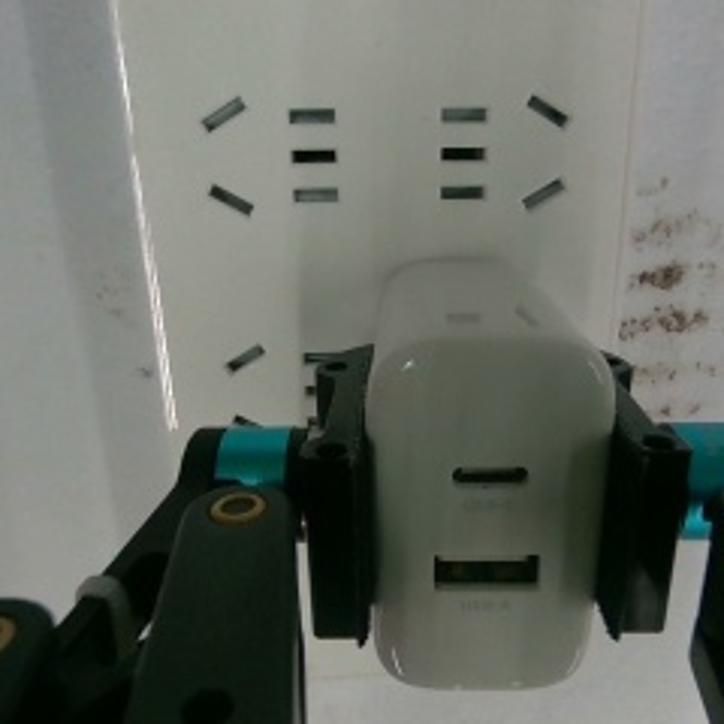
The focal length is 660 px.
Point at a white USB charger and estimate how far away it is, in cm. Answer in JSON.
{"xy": [490, 499], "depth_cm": 8.2}
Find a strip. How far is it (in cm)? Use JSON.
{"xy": [375, 155], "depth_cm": 11.0}
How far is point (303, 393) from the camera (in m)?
0.123
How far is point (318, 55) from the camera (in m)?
0.105
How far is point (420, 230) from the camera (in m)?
0.115
